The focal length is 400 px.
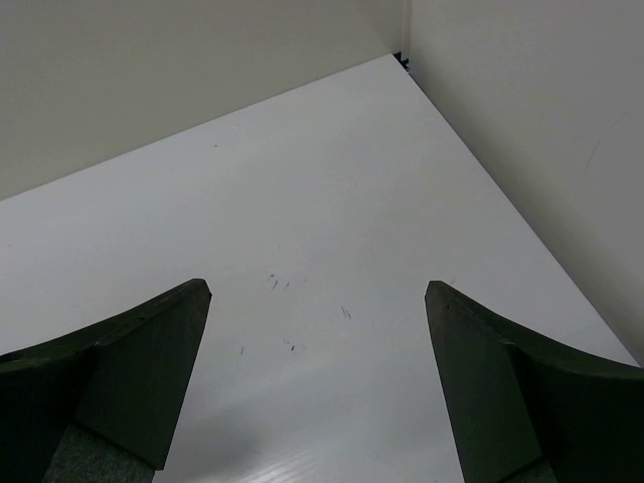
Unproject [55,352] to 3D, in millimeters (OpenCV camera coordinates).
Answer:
(-56, 23, 79)

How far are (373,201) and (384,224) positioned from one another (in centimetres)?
3.6

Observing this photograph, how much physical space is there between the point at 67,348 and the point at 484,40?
19.31 inches

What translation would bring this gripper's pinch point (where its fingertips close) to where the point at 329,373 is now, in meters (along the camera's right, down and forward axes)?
(0.004, 0.117, 0.248)

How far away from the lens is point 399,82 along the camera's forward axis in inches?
23.09

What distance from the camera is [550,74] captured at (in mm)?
367

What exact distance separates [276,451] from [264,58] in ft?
1.593

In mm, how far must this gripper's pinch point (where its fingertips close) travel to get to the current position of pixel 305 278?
304

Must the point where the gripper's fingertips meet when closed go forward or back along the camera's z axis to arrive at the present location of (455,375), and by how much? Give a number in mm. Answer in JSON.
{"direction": "back", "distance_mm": 35}

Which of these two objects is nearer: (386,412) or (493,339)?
(493,339)

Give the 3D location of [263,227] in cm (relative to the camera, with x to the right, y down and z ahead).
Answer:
(-8.4, -1.3, 49.0)

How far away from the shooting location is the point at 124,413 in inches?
3.59

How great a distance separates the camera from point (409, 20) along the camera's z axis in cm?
58.3

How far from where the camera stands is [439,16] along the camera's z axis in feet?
1.663

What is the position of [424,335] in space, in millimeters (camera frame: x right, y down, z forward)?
(95, 99, 404)

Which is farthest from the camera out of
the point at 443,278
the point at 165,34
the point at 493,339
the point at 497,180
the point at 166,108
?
the point at 166,108

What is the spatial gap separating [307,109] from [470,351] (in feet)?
1.748

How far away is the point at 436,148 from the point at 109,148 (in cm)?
46.1

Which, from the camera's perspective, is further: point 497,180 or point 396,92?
point 396,92

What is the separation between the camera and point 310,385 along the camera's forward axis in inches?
15.50

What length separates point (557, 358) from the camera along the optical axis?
7.6 cm

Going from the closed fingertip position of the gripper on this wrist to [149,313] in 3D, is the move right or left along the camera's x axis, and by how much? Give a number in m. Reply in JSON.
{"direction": "left", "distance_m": 0.044}

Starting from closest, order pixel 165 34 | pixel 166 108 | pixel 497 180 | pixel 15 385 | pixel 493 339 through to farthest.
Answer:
1. pixel 15 385
2. pixel 493 339
3. pixel 165 34
4. pixel 497 180
5. pixel 166 108

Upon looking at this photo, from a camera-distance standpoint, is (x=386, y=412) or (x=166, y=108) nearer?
(x=386, y=412)

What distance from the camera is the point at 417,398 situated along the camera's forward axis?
0.376m

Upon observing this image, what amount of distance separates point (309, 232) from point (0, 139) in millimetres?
410

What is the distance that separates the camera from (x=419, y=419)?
1.206 ft
